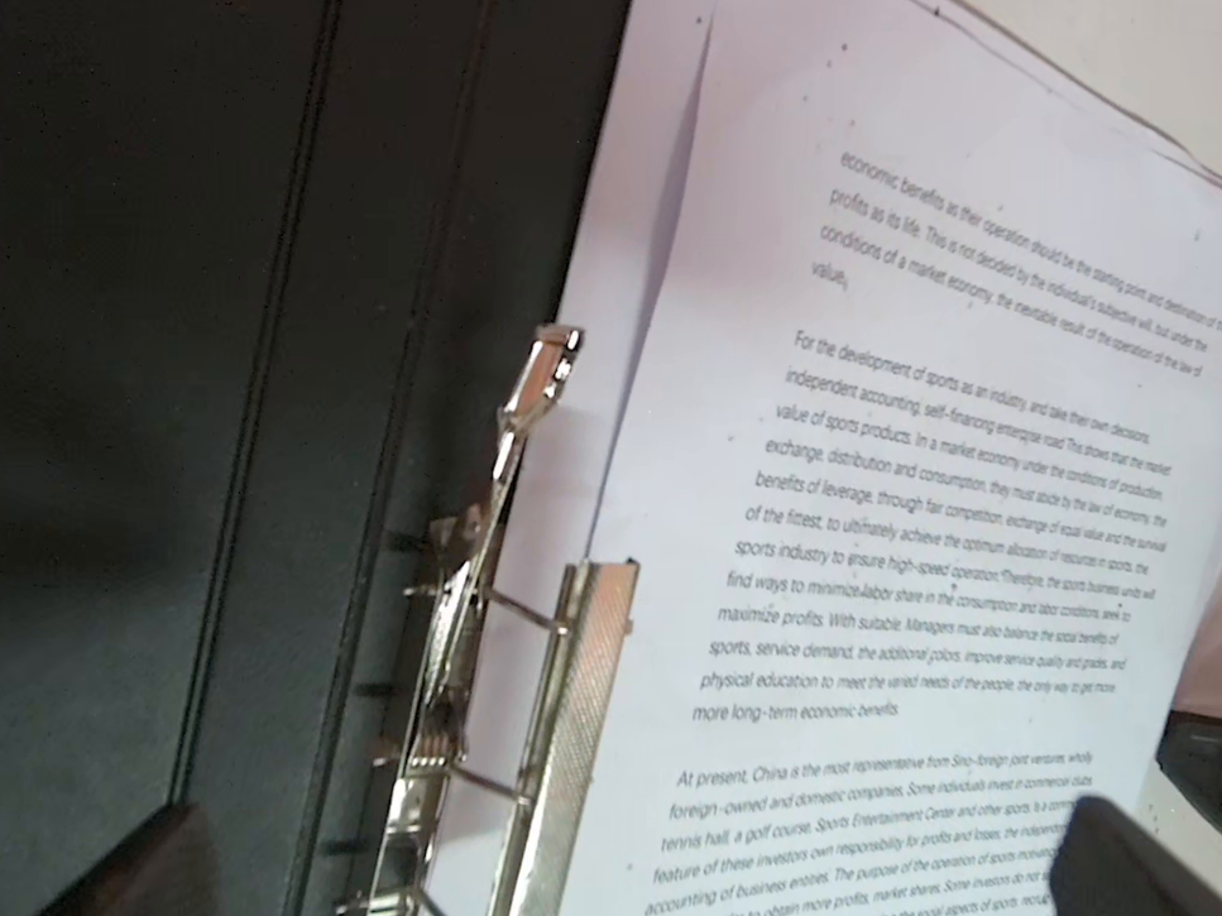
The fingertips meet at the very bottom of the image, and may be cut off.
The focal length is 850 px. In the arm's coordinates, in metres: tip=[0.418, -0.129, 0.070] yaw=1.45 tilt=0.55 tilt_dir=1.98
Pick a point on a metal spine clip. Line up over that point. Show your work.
Metal spine clip: pixel (422, 746)
Where the gripper would land: (463, 662)
Gap right in the image ≈ -0.007 m
Gap up in the image ≈ -0.011 m
Image right, in the arm's axes = (cos(yaw), sin(yaw)) = (cos(1.45), sin(1.45)) = (0.121, 0.993)
Image up, in the arm's axes = (-sin(yaw), cos(yaw)) = (-0.993, 0.121)
Move = gap right × image right + gap up × image up = -0.007 × (0.121, 0.993) + (-0.011) × (-0.993, 0.121) = (0.010, -0.008) m
New position = tip + move = (0.418, -0.129) + (0.010, -0.008) = (0.428, -0.137) m
Length of the move = √(0.010² + (-0.008)²) = 0.013 m
Lined up to begin with (within 0.02 m)? 0.013 < 0.02, so yes
